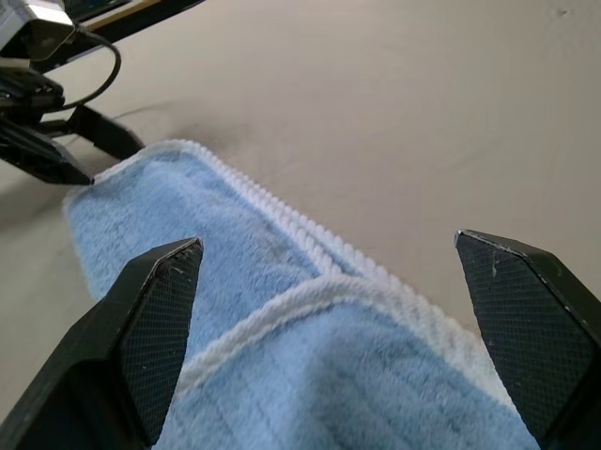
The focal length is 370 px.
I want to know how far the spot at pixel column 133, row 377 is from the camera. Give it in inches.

about 2.4in

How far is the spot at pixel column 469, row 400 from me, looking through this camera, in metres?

about 0.113m

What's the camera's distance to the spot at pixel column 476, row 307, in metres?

about 0.092m

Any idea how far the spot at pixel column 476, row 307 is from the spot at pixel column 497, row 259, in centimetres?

about 1.6cm

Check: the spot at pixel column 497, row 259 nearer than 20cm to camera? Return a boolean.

true

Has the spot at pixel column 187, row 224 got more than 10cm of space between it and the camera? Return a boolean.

true

